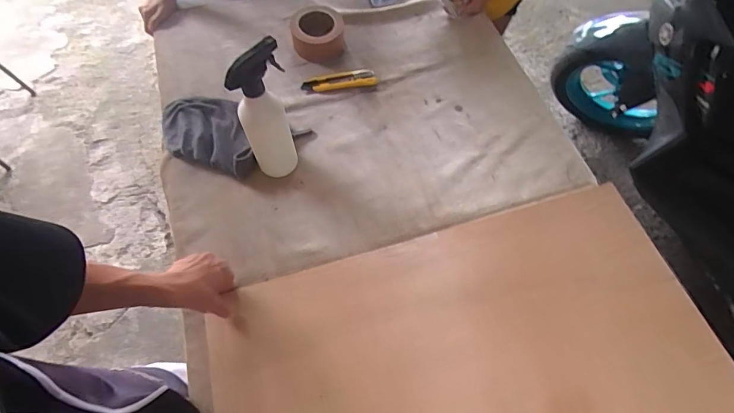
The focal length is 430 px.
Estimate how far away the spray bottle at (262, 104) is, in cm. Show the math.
Opposite edges: (250, 47), (281, 177)
Physical span across the view ≈ 20.5 cm
Apparent span = √((281 - 250)² + (177 - 47)²) = 134 px
Distance from the camera = focal length · physical span / apparent span = 430 · 20.5 / 134 = 65.8 cm
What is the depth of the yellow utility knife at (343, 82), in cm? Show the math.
Opposite edges: (300, 86), (376, 78)
Physical span across the view ≈ 15.0 cm
Apparent span = √((376 - 300)² + (86 - 78)²) = 76 px
Distance from the camera = focal length · physical span / apparent span = 430 · 15.0 / 76 = 84.9 cm
